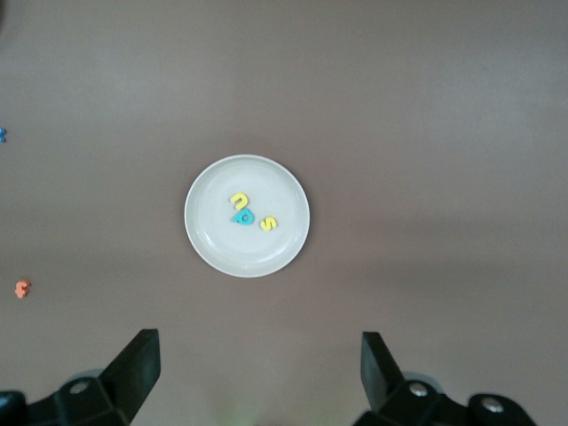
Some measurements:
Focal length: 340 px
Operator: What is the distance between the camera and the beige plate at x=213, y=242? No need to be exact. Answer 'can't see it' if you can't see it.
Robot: Its depth is about 57 cm.
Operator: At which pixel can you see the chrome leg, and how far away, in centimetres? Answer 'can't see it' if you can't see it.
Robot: can't see it
